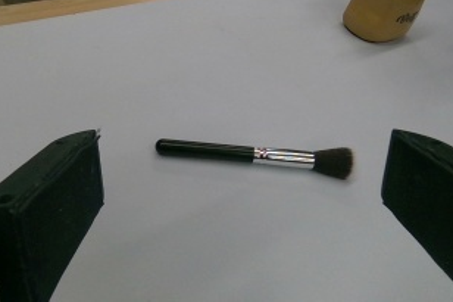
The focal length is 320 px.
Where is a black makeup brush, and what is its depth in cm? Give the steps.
Location: (331, 161)
Opposite edges: (160, 154), (352, 163)
Apparent size = √((352 - 160)² + (163 - 154)²) = 192 px
Real size ≈ 14.3 cm
Depth = focal length · real size / apparent size = 320 · 14.3 / 192 = 23.8 cm
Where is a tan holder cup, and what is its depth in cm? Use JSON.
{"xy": [387, 0], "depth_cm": 35.1}
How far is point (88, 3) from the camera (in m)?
0.440
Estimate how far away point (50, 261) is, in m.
0.068
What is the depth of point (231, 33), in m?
0.376
